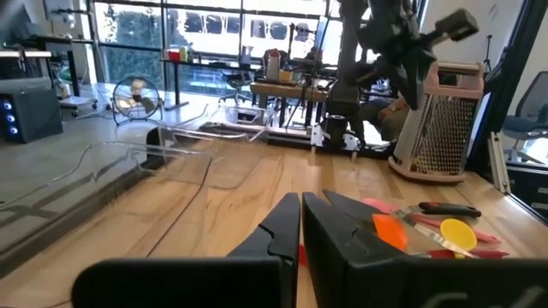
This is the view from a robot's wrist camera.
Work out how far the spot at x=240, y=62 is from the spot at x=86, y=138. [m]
approx 2.348 m
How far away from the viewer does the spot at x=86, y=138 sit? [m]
3.337 m or so.
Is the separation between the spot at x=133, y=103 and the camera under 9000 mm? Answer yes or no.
Yes.
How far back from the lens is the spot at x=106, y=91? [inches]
The depth is 176.7 in.
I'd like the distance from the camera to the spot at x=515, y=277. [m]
I'd estimate 0.035 m.
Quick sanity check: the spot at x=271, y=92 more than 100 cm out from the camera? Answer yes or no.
Yes.
